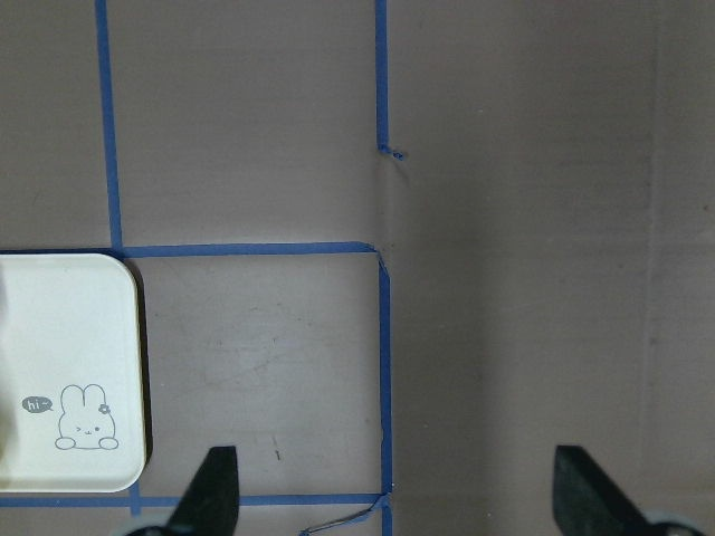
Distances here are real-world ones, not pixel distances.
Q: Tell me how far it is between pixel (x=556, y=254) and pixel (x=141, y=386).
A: 0.40 m
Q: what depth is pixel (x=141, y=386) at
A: 0.48 m
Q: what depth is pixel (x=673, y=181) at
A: 0.46 m
